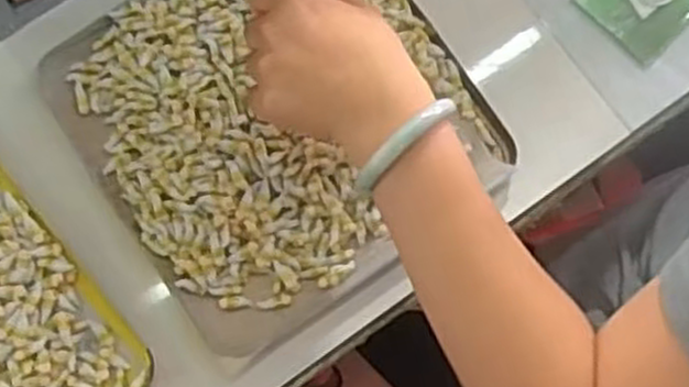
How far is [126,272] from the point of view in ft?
1.798

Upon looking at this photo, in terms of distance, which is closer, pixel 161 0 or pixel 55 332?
pixel 55 332

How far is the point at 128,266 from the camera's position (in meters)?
0.549

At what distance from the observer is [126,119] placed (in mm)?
568

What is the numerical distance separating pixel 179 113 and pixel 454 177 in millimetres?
205

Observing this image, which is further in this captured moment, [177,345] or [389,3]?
[389,3]

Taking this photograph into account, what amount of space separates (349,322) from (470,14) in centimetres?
22.6

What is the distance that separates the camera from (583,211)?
4.302 ft

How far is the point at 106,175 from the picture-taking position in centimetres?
56.3

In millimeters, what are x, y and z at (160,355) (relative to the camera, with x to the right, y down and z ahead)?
(-116, 101, 539)

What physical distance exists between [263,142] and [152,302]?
0.123 metres

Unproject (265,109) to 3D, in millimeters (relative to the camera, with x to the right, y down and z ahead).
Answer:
(-42, -44, 462)

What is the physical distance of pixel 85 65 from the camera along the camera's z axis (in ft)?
1.902

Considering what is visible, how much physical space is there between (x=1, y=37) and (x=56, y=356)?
22.1 centimetres

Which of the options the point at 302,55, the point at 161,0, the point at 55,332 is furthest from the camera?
the point at 161,0

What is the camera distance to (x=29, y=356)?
52.1 centimetres

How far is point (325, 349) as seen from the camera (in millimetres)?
558

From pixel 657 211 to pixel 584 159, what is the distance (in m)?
0.097

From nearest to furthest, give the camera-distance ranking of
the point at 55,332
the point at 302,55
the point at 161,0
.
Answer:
the point at 302,55, the point at 55,332, the point at 161,0

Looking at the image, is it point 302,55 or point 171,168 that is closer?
point 302,55

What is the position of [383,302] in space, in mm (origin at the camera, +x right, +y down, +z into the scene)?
(24, 71, 566)

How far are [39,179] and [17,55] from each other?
0.292 ft

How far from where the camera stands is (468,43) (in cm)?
59.7
